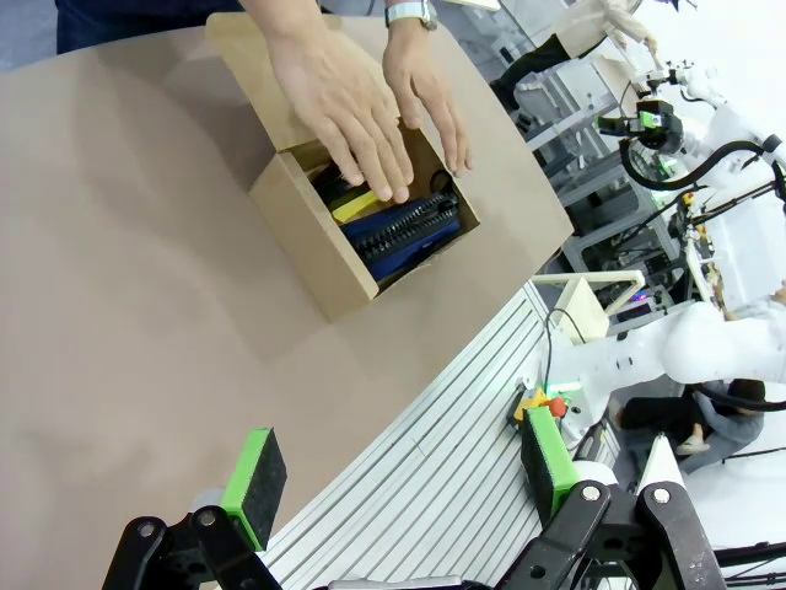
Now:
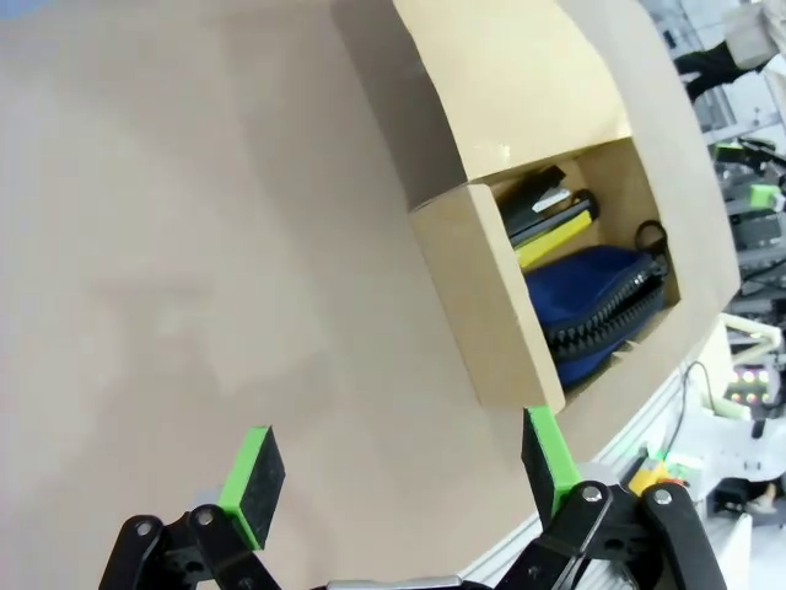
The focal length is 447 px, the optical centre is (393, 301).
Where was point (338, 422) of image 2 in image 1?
[218, 334]
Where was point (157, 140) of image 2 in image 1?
[77, 160]
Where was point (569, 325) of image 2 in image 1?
[368, 234]
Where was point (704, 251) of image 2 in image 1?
[522, 203]
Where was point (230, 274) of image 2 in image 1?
[131, 239]
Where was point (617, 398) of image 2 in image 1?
[455, 317]
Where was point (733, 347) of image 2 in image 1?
[605, 300]
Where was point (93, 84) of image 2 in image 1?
[32, 128]
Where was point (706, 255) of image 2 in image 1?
[526, 206]
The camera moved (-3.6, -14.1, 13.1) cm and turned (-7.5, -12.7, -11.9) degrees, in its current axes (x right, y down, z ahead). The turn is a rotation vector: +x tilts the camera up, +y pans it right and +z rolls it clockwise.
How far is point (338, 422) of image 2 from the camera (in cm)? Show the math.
In image 1: (218, 334)
Lens distortion: too large to triangulate
Depth ~ 32.3 cm
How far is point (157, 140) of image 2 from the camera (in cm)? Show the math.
In image 1: (77, 160)
Lens distortion: too large to triangulate
Depth ~ 27.3 cm
